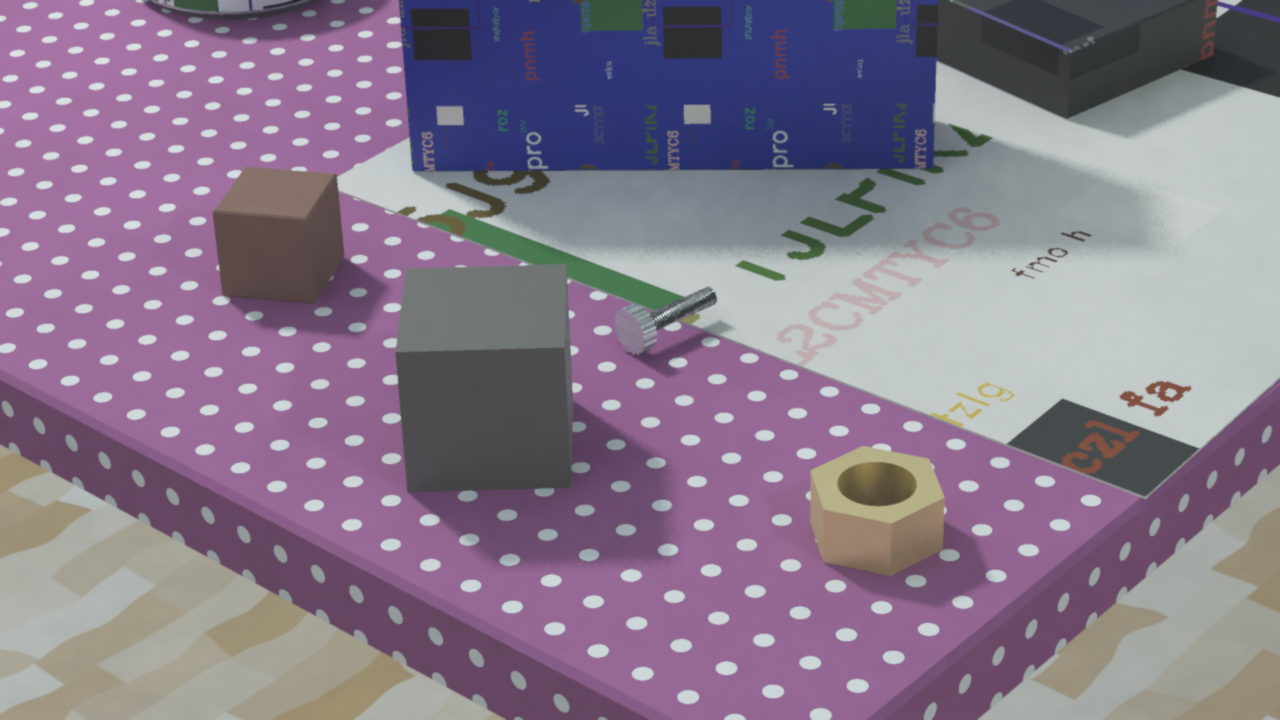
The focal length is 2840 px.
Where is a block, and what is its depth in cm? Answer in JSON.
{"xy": [485, 378], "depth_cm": 76.2}
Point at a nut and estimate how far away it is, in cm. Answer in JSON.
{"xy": [876, 510], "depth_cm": 73.7}
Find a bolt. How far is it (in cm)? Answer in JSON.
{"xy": [646, 323], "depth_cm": 83.1}
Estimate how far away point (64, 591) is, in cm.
217.8
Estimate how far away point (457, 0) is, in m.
0.908
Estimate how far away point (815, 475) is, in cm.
75.2
